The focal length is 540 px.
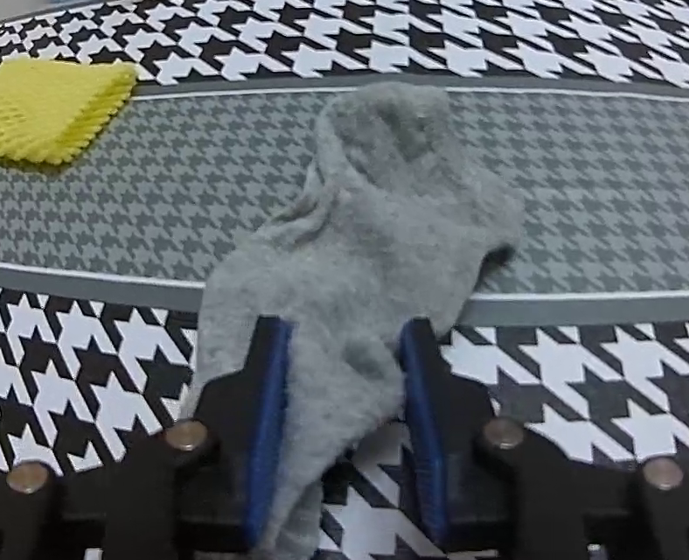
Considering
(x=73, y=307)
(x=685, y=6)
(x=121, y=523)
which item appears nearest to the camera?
(x=121, y=523)

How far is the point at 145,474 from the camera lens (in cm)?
7.3

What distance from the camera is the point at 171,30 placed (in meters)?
0.274

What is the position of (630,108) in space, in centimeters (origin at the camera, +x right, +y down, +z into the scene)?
(12.3, -6.9, 19.6)

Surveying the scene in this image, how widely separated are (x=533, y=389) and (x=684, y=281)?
0.065 m

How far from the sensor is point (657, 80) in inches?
8.17

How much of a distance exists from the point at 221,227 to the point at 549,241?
0.109 metres

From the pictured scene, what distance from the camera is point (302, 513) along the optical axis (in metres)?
0.116

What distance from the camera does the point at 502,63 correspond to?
0.222 metres

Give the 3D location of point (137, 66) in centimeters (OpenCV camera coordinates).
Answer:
(-11.1, -11.0, 25.3)

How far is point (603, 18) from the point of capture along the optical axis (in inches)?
9.52

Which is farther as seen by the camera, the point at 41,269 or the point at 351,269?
the point at 41,269

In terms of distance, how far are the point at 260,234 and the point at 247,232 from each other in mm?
17

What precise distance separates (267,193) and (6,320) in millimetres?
107

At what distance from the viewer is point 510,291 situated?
6.05 inches

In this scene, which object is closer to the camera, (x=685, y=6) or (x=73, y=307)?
(x=73, y=307)

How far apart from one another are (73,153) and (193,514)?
189 millimetres

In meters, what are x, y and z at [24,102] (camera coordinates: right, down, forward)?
(-0.160, -0.082, 0.221)

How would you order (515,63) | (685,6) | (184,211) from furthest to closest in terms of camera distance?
(685,6)
(515,63)
(184,211)

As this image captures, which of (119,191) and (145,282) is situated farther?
(119,191)

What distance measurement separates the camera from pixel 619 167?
0.584ft

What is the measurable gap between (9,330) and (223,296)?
8.6 centimetres

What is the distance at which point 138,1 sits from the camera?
0.308 m
